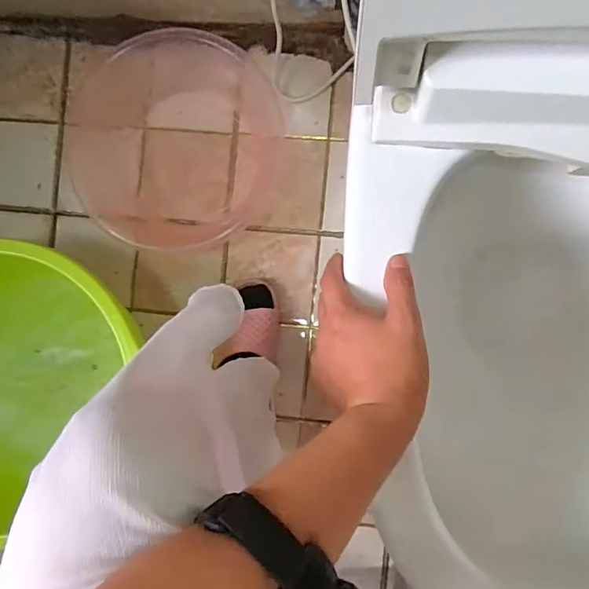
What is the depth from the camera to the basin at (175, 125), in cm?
75.4
